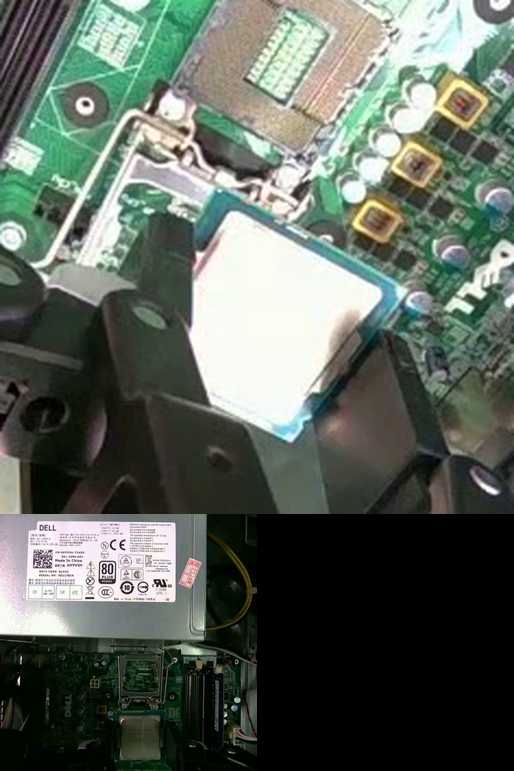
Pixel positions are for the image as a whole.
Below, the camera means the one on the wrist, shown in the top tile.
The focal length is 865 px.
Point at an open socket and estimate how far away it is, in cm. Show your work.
Position in the image: (288, 51)
Edges: (216, 10), (356, 89)
Apparent size = √((356 - 216)² + (89 - 10)²) = 161 px
True size ≈ 4.0 cm
Depth = focal length · true size / apparent size = 865 · 4.0 / 161 = 21.5 cm
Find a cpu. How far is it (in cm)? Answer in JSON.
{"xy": [288, 318], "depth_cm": 15.0}
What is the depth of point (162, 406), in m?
0.092
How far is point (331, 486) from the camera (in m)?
0.146
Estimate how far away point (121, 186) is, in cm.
22.9
